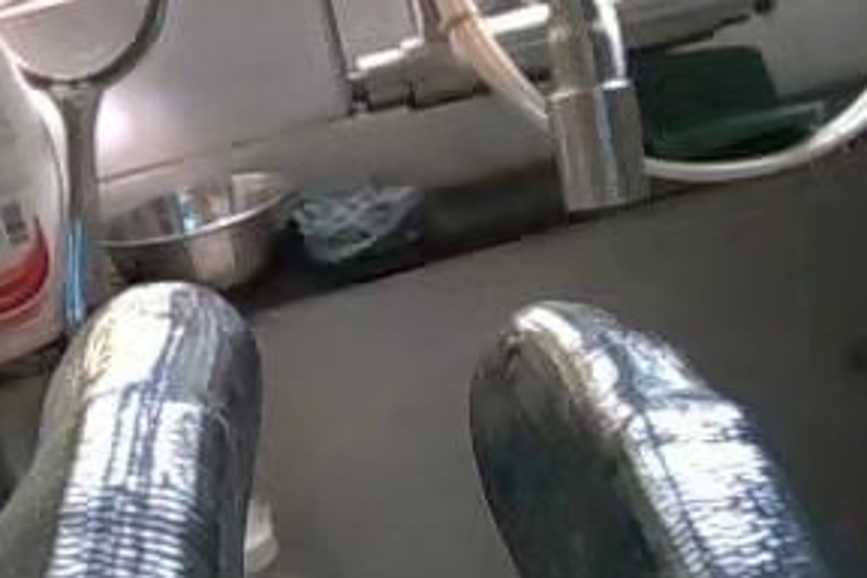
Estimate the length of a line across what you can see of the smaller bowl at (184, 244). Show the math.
Real size ≈ 7.6 cm
Endpoints: (118, 265), (291, 212)
Apparent size = √((291 - 118)² + (265 - 212)²) = 181 px
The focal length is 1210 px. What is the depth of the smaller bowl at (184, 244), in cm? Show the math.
Depth = focal length · real size / apparent size = 1210 · 7.6 / 181 = 50.8 cm
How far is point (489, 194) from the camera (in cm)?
52.2
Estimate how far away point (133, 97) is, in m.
0.528
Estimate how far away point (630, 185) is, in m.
0.325
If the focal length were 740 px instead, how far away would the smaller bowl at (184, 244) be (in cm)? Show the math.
Depth = focal length · real size / apparent size = 740 · 7.6 / 181 = 31.1 cm
